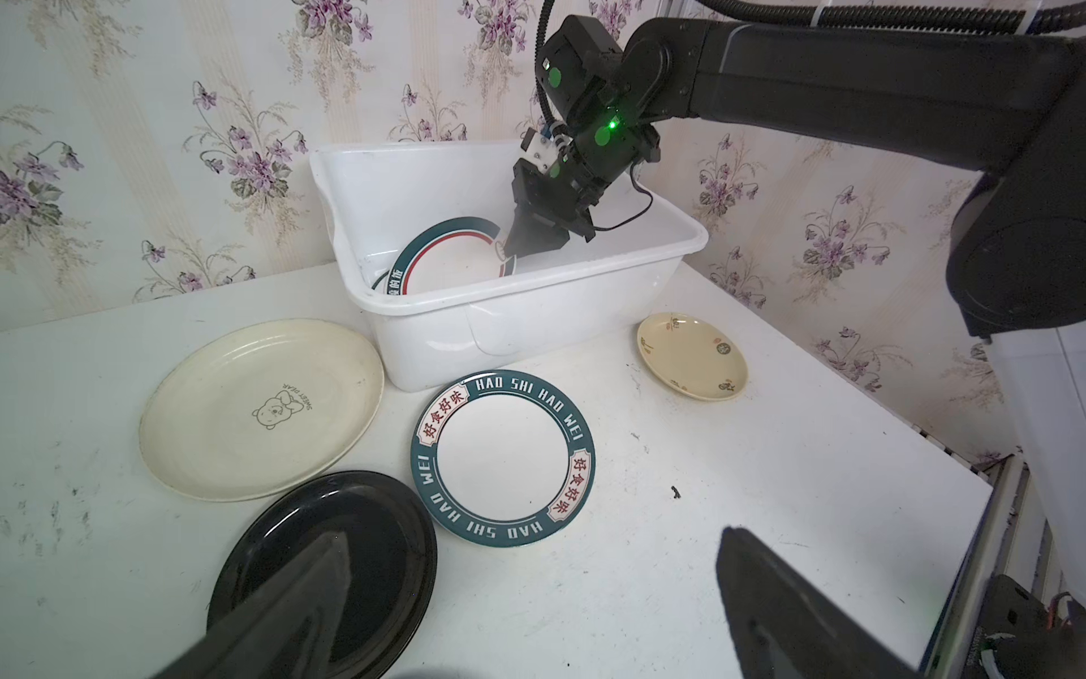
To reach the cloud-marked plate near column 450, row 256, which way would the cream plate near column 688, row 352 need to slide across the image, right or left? left
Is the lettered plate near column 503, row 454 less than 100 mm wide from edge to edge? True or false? False.
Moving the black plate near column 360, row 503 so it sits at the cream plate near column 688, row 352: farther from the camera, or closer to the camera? farther
